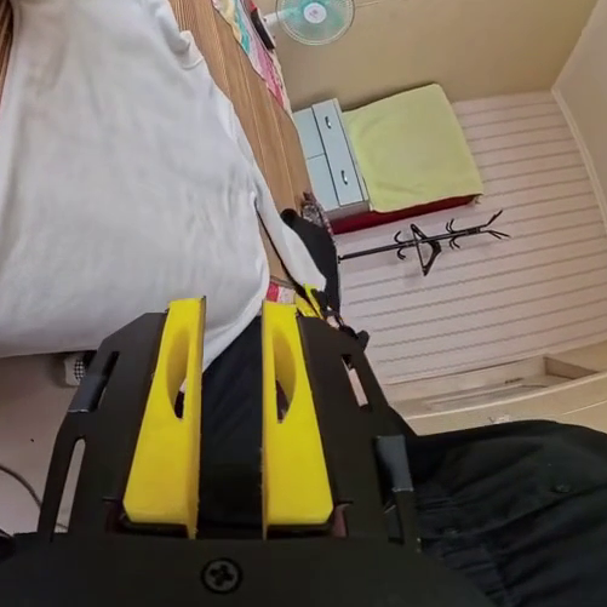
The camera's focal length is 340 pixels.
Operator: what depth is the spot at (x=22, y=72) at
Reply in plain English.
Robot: Estimated at 188 mm.
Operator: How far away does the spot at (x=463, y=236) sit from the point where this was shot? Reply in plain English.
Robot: 3203 mm from the camera.
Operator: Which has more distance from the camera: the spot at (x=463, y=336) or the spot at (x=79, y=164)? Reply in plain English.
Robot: It's the spot at (x=463, y=336).
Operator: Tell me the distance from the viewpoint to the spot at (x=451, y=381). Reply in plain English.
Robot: Somewhere near 3325 mm.
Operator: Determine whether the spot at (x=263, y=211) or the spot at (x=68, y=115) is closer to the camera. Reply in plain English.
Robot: The nearer one is the spot at (x=68, y=115).
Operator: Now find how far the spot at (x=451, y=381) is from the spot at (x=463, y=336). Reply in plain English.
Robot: Roughly 462 mm in a straight line.
